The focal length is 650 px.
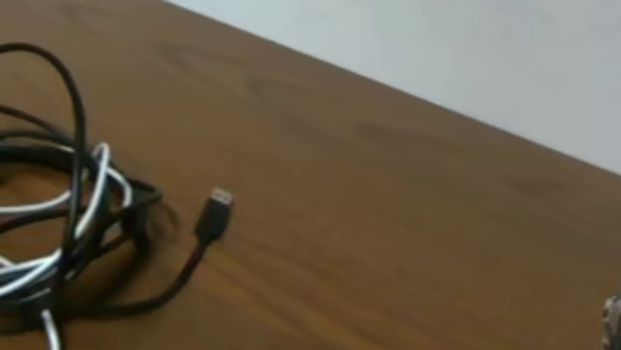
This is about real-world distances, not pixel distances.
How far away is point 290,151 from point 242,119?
0.171ft

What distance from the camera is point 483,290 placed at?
410 millimetres

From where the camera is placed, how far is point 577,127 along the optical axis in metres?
0.594

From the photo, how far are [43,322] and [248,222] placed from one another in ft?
0.469

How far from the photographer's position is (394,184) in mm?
487

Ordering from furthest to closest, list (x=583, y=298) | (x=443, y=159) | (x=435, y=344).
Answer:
(x=443, y=159), (x=583, y=298), (x=435, y=344)

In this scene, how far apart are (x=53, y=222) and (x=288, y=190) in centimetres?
15.7

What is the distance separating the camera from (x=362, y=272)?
39.6 cm

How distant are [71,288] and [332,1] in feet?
1.305

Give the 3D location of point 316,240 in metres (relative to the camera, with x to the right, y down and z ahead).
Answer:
(0.003, 0.040, 0.408)

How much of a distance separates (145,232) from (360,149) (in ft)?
0.683

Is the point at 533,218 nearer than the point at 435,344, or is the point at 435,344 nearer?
the point at 435,344

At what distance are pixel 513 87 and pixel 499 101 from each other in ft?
0.060

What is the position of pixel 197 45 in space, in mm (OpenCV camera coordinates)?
(-107, -123, 609)

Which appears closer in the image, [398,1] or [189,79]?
[189,79]

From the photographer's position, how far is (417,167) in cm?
51.5

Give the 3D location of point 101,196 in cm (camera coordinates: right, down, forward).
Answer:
(-10.2, 1.0, 31.4)

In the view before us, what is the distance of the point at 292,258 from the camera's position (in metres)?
0.389

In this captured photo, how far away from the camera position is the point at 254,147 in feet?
1.579

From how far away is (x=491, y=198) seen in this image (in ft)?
1.656

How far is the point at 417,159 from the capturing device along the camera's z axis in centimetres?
52.8

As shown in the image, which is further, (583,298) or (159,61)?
(159,61)

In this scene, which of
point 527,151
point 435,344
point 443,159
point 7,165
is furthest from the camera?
point 527,151
